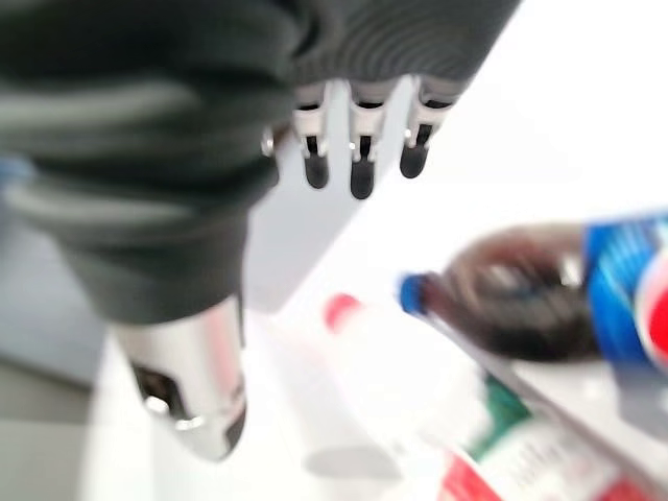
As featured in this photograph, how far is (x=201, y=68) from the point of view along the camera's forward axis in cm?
4.1

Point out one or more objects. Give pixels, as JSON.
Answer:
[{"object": "cola bottle", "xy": [543, 303]}]

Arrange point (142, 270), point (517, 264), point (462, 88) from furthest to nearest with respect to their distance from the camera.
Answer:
point (517, 264) > point (462, 88) > point (142, 270)

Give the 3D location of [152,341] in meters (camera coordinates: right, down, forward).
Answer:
(-0.035, 0.016, 0.070)

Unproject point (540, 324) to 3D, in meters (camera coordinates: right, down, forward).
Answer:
(0.081, 0.021, 0.121)

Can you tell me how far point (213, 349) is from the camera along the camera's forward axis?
0.251 feet

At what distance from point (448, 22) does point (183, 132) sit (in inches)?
2.06

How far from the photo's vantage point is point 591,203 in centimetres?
18.6

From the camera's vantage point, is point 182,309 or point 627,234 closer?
point 182,309

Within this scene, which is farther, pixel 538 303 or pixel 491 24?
pixel 538 303

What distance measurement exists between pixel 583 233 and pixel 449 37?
0.09 metres

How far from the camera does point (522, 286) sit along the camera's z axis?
124 millimetres

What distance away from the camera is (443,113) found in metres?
0.12

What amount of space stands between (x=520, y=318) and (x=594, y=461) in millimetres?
52

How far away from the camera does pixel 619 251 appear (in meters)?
0.10

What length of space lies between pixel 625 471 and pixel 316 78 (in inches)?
7.58

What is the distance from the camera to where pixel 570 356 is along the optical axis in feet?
0.40

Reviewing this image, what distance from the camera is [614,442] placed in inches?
5.64
